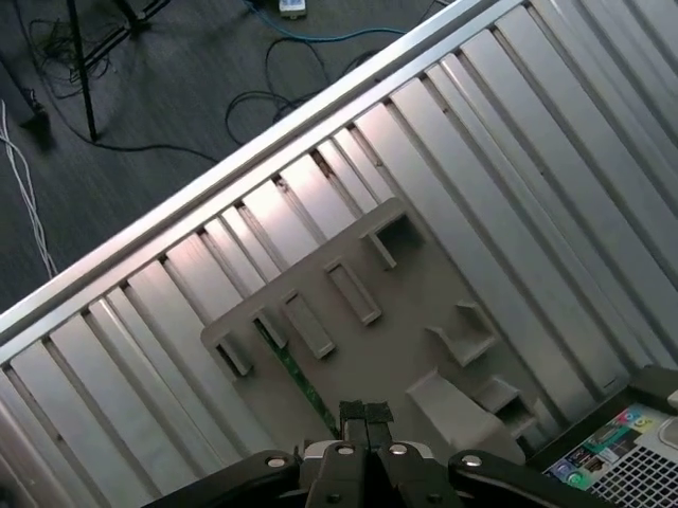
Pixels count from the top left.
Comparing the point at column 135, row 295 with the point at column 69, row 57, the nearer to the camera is the point at column 135, row 295.
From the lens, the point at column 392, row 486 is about ten centimetres away.
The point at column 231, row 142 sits one hundred nineteen centimetres from the camera.
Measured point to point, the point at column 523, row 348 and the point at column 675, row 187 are twenty centimetres apart.
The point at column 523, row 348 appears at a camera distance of thirty-seven centimetres.
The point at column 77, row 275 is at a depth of thirty-five centimetres.
